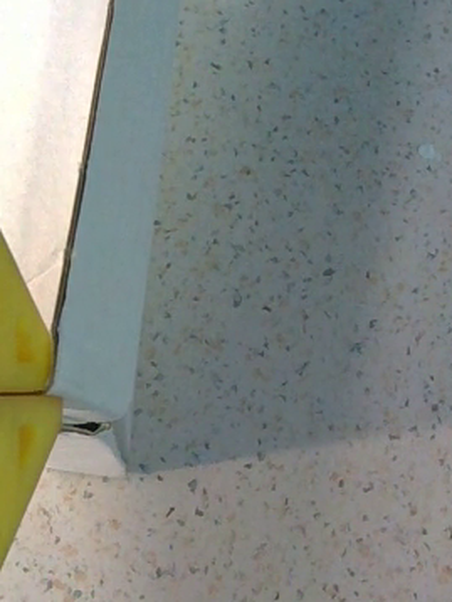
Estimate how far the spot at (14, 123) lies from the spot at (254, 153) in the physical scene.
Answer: Around 16.1 cm
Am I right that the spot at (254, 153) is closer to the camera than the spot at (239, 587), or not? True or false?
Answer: False
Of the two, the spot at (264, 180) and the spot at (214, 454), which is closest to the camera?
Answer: The spot at (214, 454)
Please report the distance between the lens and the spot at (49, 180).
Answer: Around 11.2 cm
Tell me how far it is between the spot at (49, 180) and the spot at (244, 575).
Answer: Around 16.3 cm
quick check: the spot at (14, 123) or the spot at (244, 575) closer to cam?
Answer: The spot at (14, 123)
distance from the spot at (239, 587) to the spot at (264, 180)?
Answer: Around 15.6 cm
